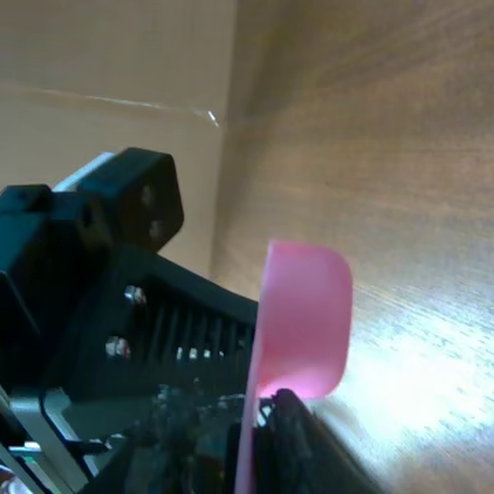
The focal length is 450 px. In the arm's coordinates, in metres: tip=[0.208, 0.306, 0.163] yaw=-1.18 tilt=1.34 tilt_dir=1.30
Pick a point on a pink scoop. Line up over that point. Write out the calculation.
Pink scoop: pixel (306, 299)
Where the gripper would land: right of the picture
Error right in the picture ≈ -0.005 m
Error up in the picture ≈ 0.025 m
Picture right, in the arm's axes = (cos(yaw), sin(yaw)) = (cos(-1.18), sin(-1.18)) = (0.381, -0.925)
Picture up, in the arm's axes = (-sin(yaw), cos(yaw)) = (0.925, 0.381)
Move = error right × picture right + error up × picture up = -0.005 × (0.381, -0.925) + 0.025 × (0.925, 0.381) = (0.021, 0.014) m
Goal = tip + move = (0.208, 0.306) + (0.021, 0.014) = (0.229, 0.320) m
Distance to move = √(0.021² + 0.014²) = 0.025 m
Already lined up (within 0.02 m)? 0.025 ≥ 0.02, so no
